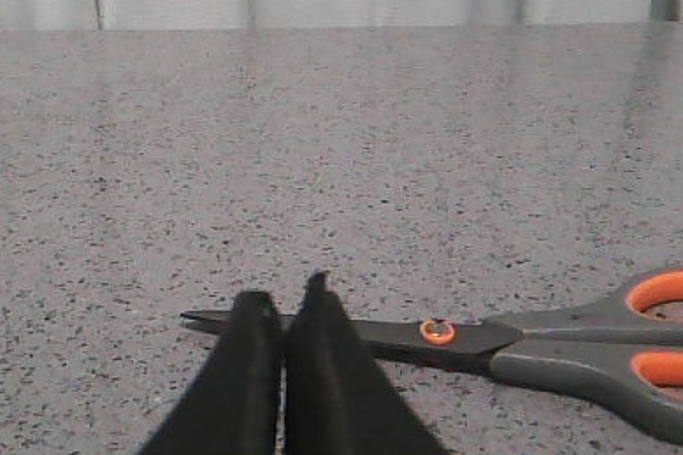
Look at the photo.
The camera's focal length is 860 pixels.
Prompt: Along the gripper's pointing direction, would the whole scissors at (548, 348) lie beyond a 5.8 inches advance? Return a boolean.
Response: False

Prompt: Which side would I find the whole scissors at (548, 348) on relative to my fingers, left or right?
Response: right

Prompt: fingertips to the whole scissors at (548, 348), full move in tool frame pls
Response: Right: 3.1 inches, down: 3.3 inches, forward: 4.6 inches

